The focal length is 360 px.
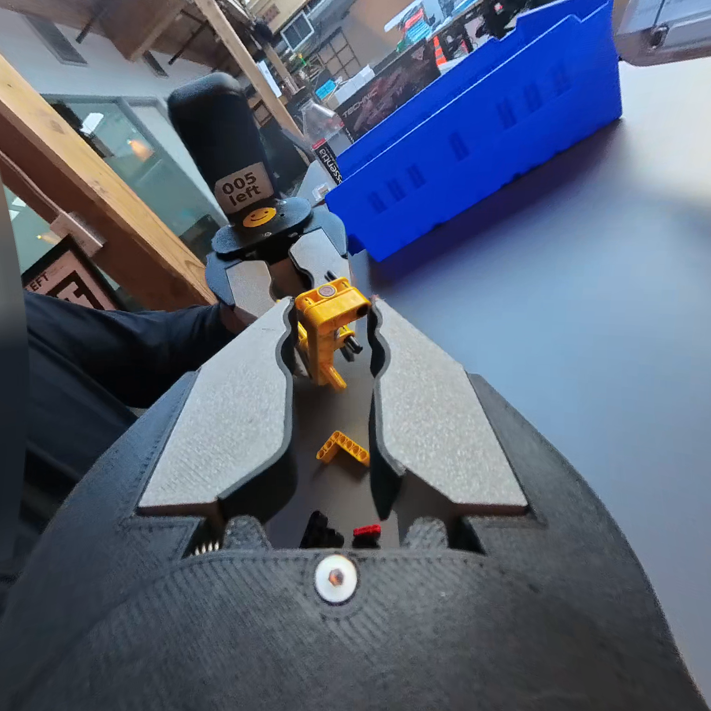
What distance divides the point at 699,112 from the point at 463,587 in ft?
1.295

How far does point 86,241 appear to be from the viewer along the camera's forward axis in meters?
0.883

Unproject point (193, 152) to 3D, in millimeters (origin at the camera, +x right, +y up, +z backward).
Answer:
(-99, 124, -203)

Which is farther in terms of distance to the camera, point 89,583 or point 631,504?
point 631,504

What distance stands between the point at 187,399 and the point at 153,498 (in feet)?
0.085

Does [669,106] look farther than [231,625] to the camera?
Yes

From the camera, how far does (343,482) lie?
228mm

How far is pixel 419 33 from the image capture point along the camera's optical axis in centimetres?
473.8

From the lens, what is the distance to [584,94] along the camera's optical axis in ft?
1.037

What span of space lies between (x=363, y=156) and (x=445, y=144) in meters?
0.223

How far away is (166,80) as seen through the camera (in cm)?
448.9

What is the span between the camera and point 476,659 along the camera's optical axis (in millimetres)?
46

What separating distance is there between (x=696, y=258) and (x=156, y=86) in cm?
599.4

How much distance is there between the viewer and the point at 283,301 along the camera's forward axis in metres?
0.126

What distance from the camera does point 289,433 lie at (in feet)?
0.252

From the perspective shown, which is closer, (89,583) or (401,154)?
(89,583)

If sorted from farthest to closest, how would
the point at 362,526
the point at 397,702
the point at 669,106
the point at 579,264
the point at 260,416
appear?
the point at 669,106 > the point at 579,264 > the point at 362,526 > the point at 260,416 > the point at 397,702

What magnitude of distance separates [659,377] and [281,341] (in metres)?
0.168

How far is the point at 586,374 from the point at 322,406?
182mm

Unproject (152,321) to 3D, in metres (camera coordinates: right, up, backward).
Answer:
(-0.263, 0.045, -0.437)

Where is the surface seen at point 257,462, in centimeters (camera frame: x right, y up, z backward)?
(-2.0, -2.1, -7.1)

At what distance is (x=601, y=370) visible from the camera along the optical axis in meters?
0.183

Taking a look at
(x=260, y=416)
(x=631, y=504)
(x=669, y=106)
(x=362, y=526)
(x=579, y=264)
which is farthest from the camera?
(x=669, y=106)
